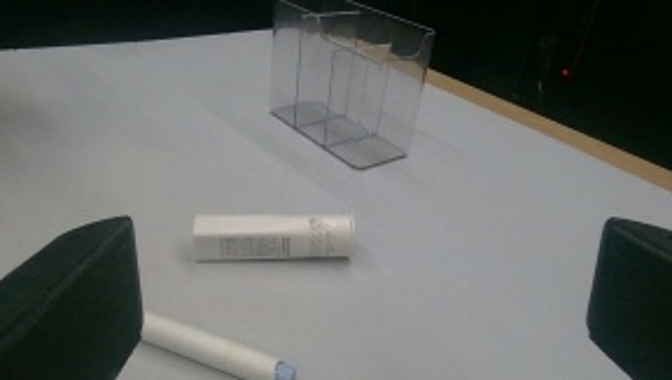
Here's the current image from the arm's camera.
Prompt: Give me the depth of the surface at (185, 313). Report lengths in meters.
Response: 0.242 meters

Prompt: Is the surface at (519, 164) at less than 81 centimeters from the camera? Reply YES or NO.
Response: YES

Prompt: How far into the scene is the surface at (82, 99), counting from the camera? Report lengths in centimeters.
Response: 43.9 centimeters

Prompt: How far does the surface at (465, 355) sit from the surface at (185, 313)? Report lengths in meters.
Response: 0.137 meters

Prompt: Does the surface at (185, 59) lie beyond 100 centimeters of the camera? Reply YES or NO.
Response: NO

